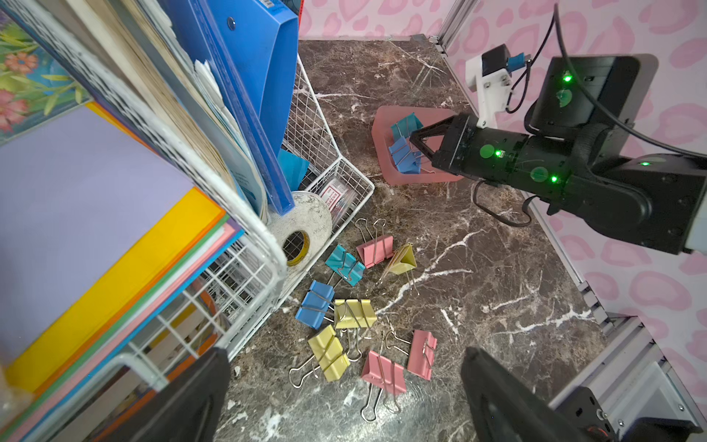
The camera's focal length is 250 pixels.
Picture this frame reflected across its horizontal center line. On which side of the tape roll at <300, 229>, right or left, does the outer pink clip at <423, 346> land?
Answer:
right
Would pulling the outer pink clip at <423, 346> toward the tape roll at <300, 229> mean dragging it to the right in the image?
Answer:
no
